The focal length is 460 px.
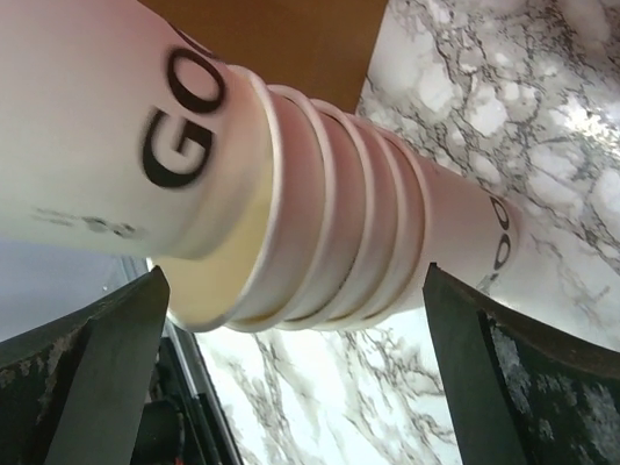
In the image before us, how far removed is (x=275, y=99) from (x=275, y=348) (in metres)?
0.300

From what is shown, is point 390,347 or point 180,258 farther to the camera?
point 390,347

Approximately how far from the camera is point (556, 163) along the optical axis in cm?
24.0

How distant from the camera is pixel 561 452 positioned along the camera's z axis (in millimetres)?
70

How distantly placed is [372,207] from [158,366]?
0.470m

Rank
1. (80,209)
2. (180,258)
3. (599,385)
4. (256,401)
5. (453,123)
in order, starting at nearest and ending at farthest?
(599,385)
(80,209)
(180,258)
(453,123)
(256,401)

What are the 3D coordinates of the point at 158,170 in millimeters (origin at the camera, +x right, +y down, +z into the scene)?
(-35, -14, 106)

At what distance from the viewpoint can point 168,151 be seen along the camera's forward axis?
0.105 metres

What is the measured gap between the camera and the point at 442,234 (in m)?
0.179

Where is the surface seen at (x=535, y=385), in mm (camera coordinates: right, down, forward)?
(38, 26, 77)

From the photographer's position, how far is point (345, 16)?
1.017 feet

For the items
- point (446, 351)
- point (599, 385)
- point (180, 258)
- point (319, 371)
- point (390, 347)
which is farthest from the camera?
point (319, 371)

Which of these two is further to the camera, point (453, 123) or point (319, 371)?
point (319, 371)

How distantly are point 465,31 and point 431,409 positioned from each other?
0.783 ft

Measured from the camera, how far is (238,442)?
42.9 cm

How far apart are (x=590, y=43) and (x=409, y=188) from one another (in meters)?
0.153

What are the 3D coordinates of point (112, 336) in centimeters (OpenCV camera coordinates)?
(-4.8, 2.5, 11.0)

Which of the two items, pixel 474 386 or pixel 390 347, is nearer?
pixel 474 386

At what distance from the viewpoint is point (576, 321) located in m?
0.229

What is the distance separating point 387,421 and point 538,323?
0.236 m

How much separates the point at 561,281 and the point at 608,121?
0.084m

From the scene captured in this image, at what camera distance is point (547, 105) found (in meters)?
0.245

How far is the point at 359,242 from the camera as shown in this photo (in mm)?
146
